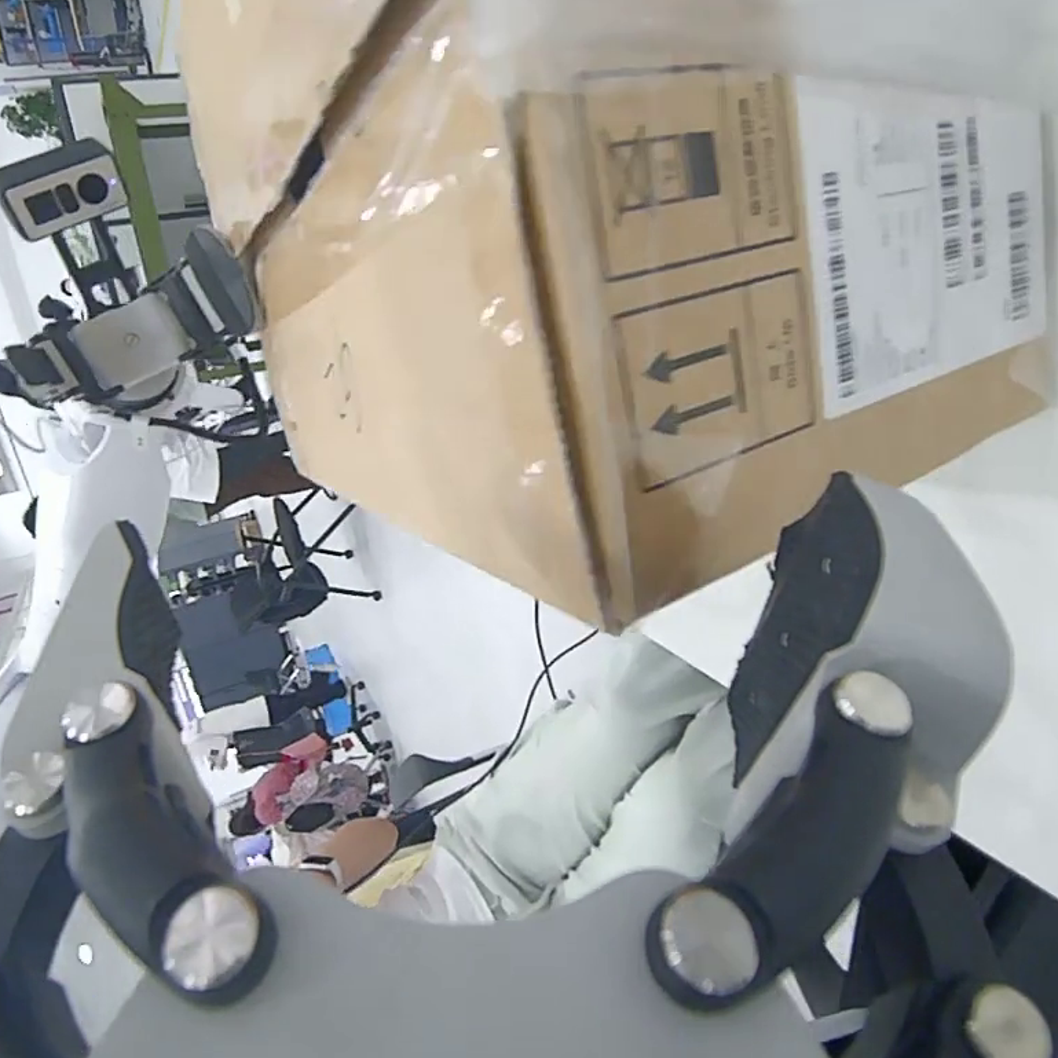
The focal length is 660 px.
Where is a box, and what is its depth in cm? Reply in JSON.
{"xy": [581, 339], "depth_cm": 11.0}
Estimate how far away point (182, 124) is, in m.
1.534
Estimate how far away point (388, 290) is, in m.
0.170
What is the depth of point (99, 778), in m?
0.072
